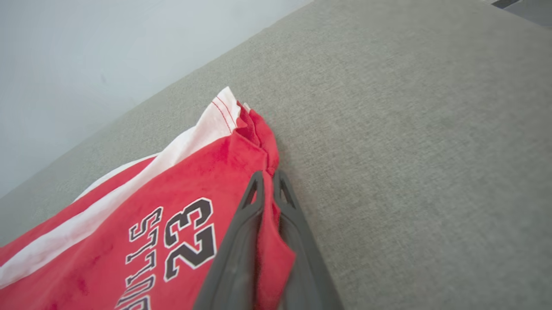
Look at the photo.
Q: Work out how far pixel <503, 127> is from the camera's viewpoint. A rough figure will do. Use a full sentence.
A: From where the picture was taken, pixel <503, 127> is about 12 cm away.
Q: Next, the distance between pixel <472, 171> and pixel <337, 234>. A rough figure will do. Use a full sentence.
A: Pixel <472, 171> and pixel <337, 234> are 8 cm apart.
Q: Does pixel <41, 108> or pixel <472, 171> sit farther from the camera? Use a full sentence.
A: Depth comparison of pixel <41, 108> and pixel <472, 171>: the farther is pixel <41, 108>.
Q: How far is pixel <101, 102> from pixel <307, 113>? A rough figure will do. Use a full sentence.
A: A string stretched from pixel <101, 102> to pixel <307, 113> would measure 46 cm.
